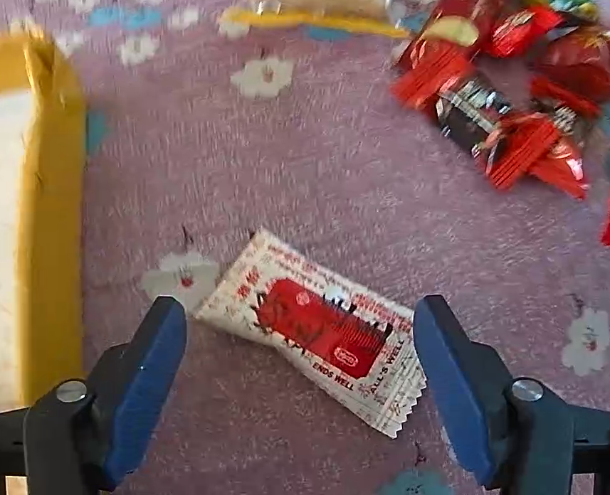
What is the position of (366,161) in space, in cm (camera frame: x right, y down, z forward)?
(2.4, -3.2, 16.4)

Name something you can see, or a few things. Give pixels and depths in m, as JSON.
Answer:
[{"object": "yellow box", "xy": [49, 178], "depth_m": 0.128}]

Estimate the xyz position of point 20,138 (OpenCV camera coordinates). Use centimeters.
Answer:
(-13.3, -4.7, 16.9)

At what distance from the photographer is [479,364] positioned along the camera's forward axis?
0.285 feet

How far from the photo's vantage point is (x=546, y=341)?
0.447ft

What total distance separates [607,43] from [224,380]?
0.683 ft

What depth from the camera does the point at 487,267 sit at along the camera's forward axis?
147 mm

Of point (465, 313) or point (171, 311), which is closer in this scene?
point (171, 311)

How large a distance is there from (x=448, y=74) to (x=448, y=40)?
19 millimetres

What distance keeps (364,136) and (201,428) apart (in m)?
0.123

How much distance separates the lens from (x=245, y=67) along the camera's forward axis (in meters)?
0.182

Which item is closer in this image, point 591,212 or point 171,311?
point 171,311

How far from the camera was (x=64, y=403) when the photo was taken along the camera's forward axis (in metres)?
0.071

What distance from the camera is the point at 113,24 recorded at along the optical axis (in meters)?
0.199

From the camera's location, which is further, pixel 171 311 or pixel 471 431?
pixel 171 311

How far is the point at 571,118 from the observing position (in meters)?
0.152

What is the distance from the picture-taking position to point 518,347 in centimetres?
13.6

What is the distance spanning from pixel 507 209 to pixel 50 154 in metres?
0.168
